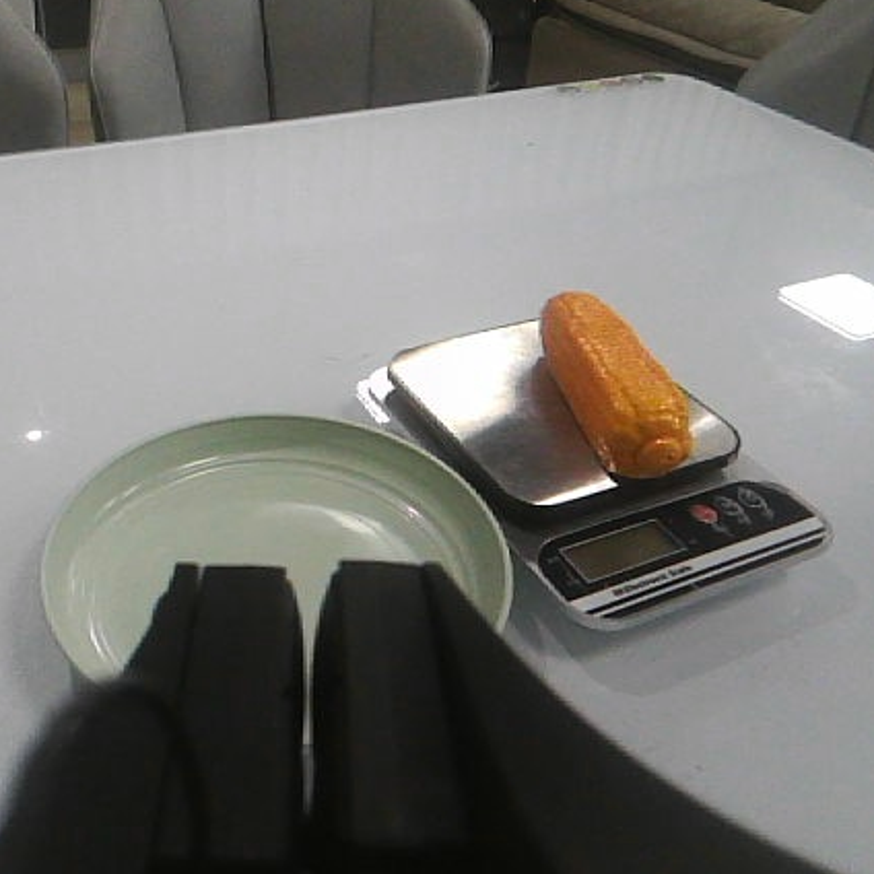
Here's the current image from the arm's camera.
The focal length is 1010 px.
* **the corn width (real):** 5 cm
* **the corn distance from viewpoint:** 45 cm
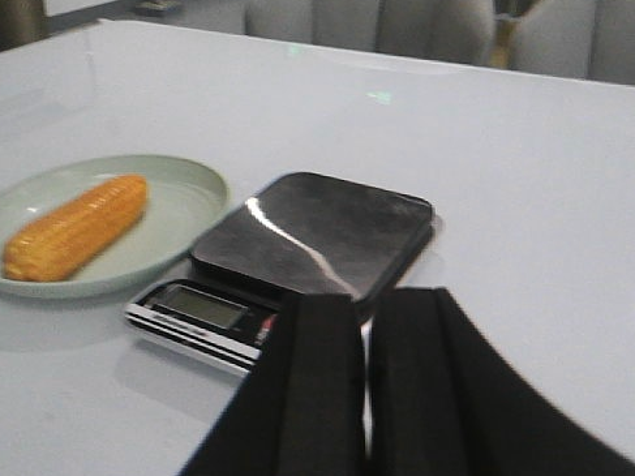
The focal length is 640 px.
* **the scale distance from viewpoint:** 45 cm
